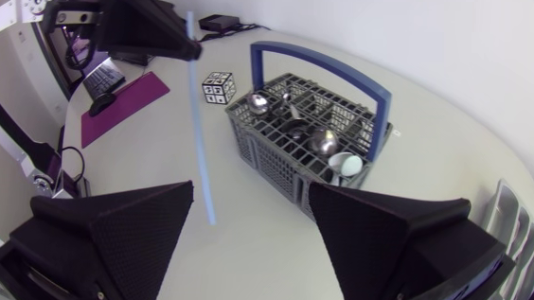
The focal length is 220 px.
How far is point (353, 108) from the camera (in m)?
0.307
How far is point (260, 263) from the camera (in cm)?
26.9
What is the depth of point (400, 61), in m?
0.539
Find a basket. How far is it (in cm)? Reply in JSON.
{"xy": [272, 148], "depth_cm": 27.0}
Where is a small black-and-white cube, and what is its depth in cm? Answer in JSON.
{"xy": [219, 85], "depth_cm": 51.0}
